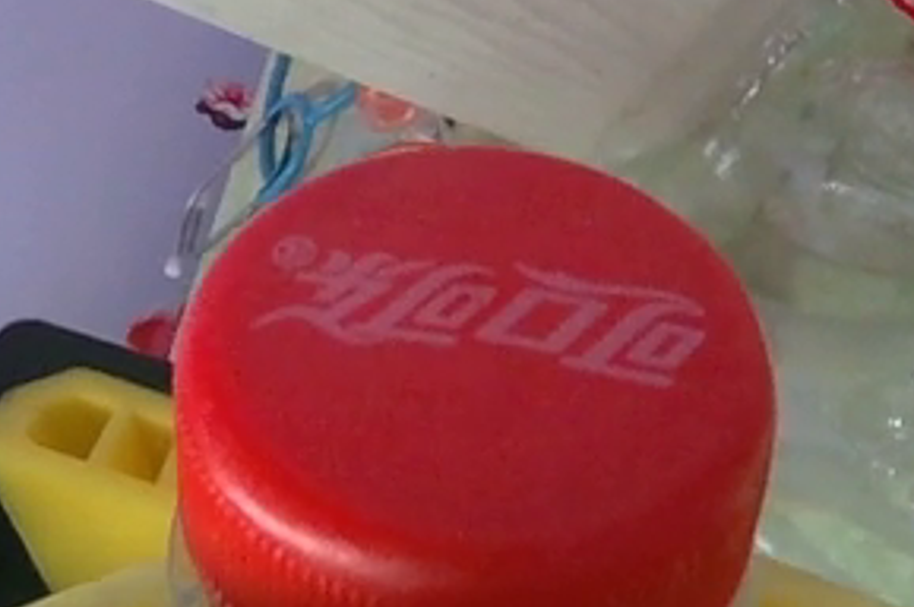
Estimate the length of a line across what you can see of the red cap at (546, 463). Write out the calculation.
Physical span ≈ 2.8 cm
Opposite edges: (178, 463), (766, 463)
Span in pixels = 766 − 178 = 588 px
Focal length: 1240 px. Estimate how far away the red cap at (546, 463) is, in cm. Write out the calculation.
Depth = focal length × physical span / span in pixels = 1240 × 2.8 / 588 = 5.9 cm
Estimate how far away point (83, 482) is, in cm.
17.0
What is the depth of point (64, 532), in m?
0.175
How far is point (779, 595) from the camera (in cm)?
7.7
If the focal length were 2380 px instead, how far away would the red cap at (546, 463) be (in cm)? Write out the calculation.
Depth = focal length × physical span / span in pixels = 2380 × 2.8 / 588 = 11.3 cm
